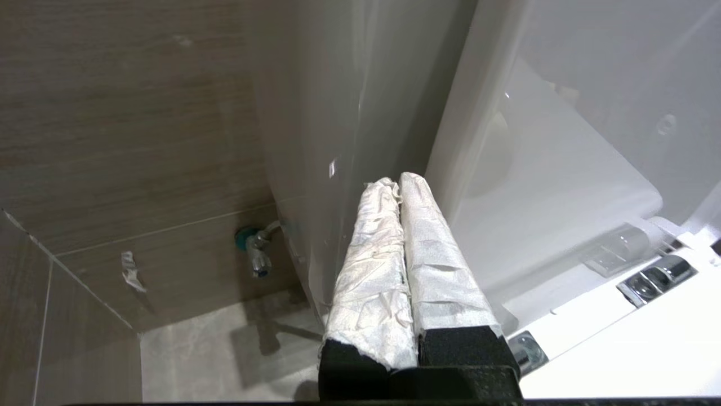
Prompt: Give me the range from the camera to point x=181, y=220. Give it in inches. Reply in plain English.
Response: The distance between the lens and point x=181, y=220 is 20.0 in.

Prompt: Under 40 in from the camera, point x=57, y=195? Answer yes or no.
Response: Yes

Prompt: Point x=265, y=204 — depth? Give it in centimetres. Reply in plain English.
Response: Point x=265, y=204 has a depth from the camera of 54.7 cm.

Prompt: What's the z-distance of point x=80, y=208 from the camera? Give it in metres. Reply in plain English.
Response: Point x=80, y=208 sits 0.432 m from the camera.

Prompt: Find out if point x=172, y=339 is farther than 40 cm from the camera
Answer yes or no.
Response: Yes

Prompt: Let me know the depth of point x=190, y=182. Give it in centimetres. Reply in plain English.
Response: The range from the camera to point x=190, y=182 is 46.6 cm.

